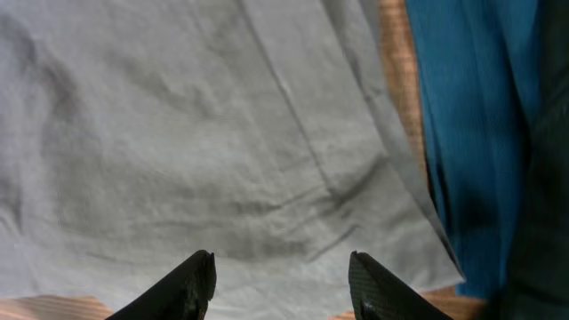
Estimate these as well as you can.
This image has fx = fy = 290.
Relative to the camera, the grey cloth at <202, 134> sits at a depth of 16.2 centimetres.
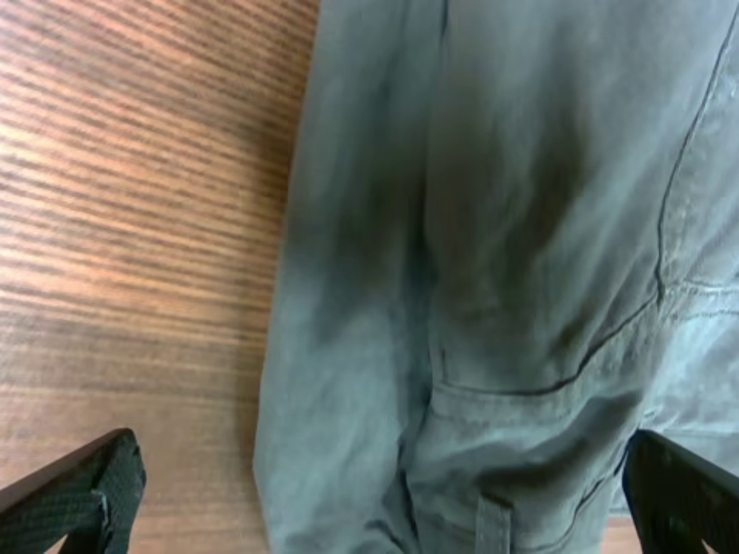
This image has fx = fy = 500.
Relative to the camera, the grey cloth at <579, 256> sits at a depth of 14.5 centimetres.
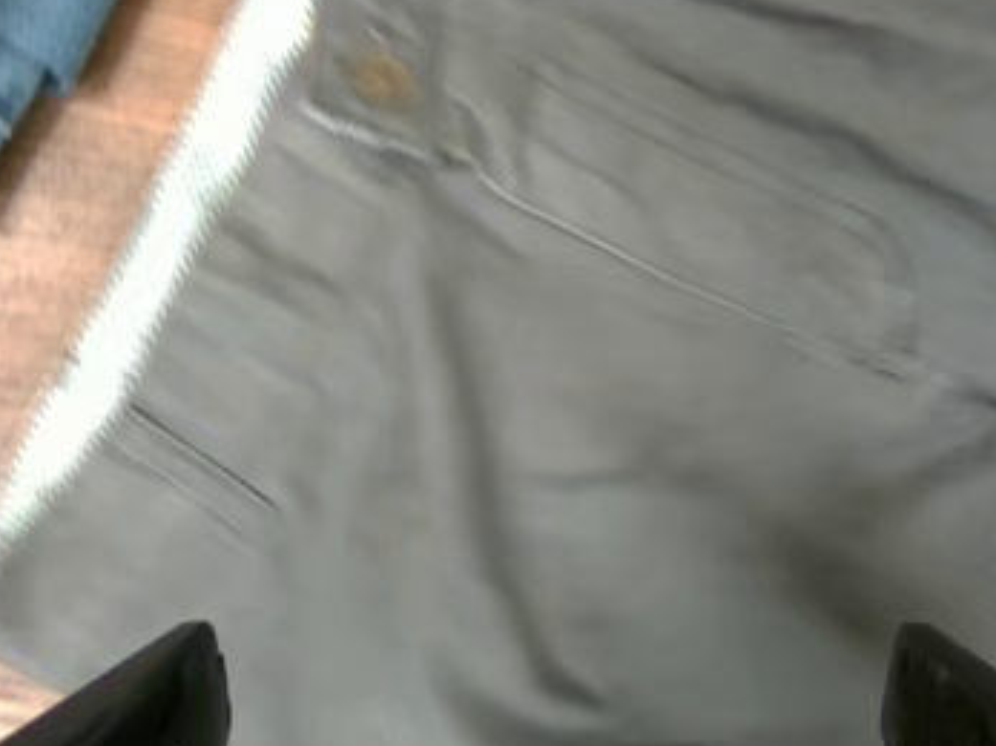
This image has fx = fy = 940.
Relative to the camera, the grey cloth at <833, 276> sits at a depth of 30.6 centimetres.
